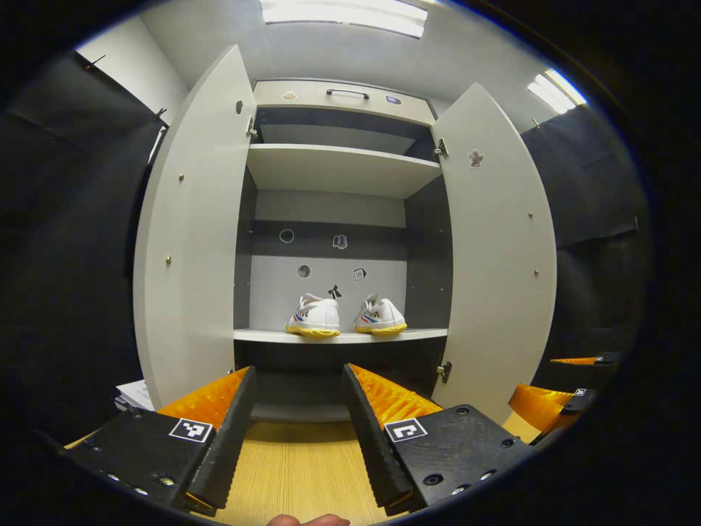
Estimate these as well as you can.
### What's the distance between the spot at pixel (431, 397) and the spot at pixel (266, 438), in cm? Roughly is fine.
39

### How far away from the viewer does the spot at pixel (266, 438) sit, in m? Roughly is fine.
0.35

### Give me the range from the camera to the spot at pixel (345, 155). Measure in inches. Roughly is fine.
17

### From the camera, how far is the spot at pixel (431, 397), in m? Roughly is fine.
0.44

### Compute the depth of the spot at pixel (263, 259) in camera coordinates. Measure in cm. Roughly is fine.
50

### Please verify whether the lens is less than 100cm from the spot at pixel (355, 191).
yes

